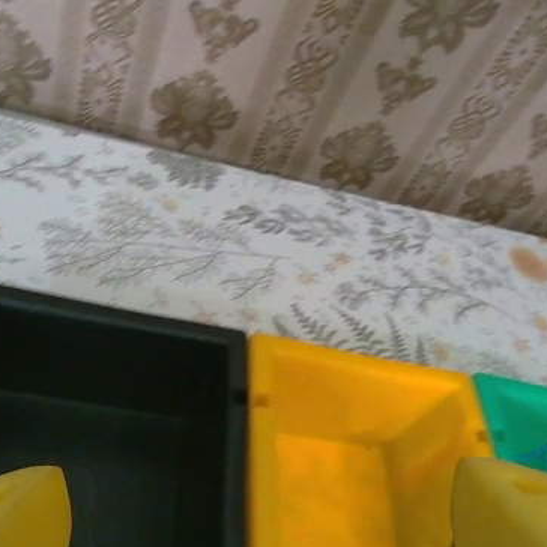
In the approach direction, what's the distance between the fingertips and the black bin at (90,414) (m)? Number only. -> 0.167
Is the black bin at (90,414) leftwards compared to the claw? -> Yes.
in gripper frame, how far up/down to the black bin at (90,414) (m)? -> down by 0.120
